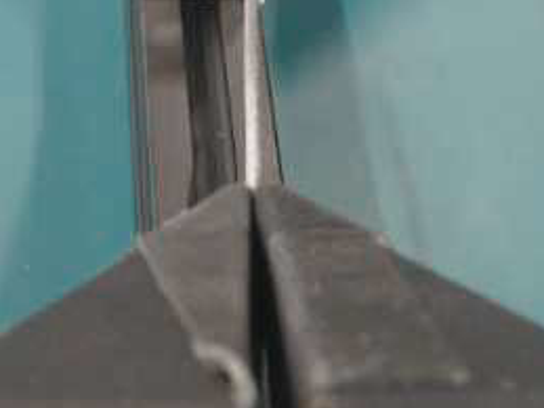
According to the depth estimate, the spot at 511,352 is 9.0 centimeters from the camera.
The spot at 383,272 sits 11.1 centimeters from the camera.
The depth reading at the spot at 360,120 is 25.8 centimeters.
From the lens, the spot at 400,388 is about 8.4 centimeters away.
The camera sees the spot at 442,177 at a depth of 25.4 centimeters.
